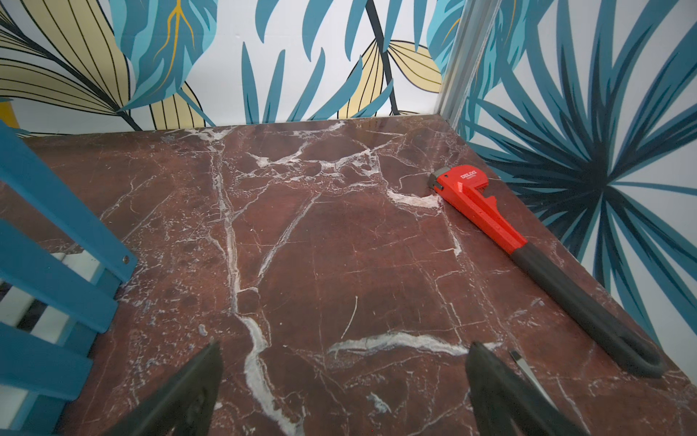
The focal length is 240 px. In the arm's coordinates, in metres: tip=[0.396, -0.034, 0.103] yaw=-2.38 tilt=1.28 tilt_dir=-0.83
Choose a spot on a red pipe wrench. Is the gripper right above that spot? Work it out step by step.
Red pipe wrench: pixel (476, 200)
Spot straight below the gripper: (338, 409)
Offset right in the picture ≈ 0.147 m
Offset up in the picture ≈ 0.172 m
Picture right, in the arm's axes = (cos(yaw), sin(yaw)) = (cos(-2.38), sin(-2.38)) = (-0.724, -0.690)
Picture up, in the arm's axes = (-sin(yaw), cos(yaw)) = (0.690, -0.724)
Move = offset right × picture right + offset up × picture up = 0.147 × (-0.724, -0.690) + 0.172 × (0.690, -0.724) = (0.012, -0.226) m
Goal = tip + move = (0.396, -0.034) + (0.012, -0.226) = (0.408, -0.260) m
Distance to move = √(0.012² + (-0.226)²) = 0.226 m
Lined up (within 0.02 m)? 0.226 ≥ 0.02, so no
